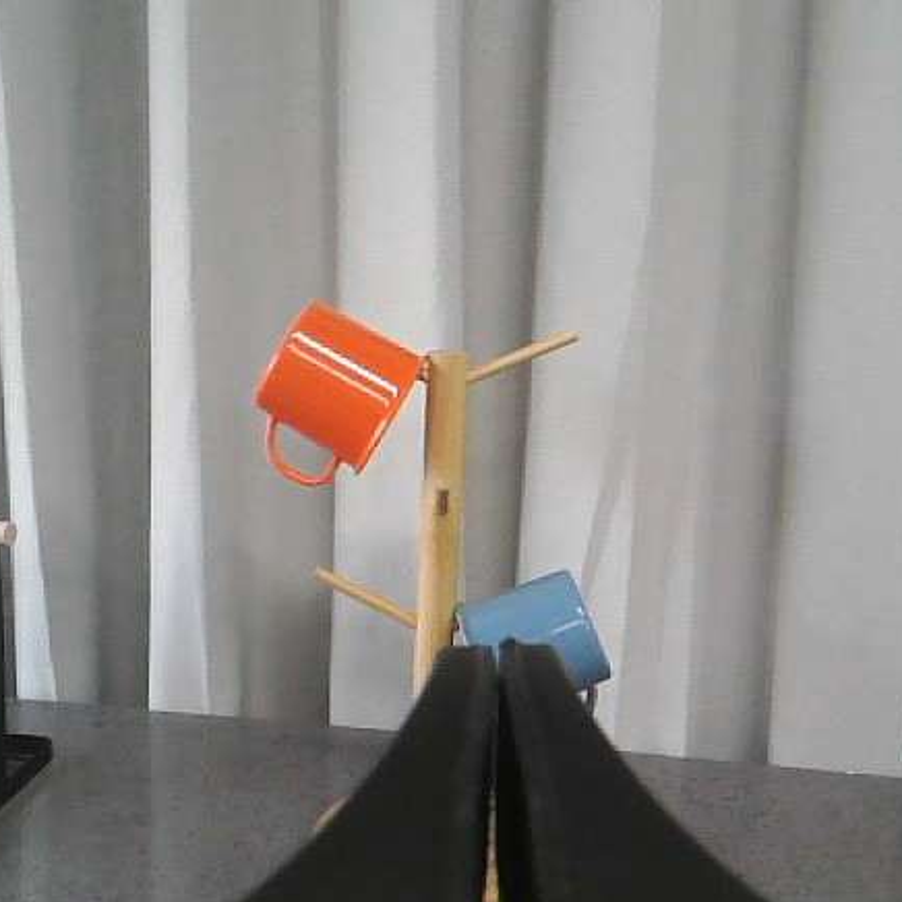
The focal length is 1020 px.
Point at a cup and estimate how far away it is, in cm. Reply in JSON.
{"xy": [340, 381], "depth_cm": 49.8}
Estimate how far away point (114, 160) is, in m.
0.701
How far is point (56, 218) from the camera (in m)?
0.690
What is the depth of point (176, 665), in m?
0.745
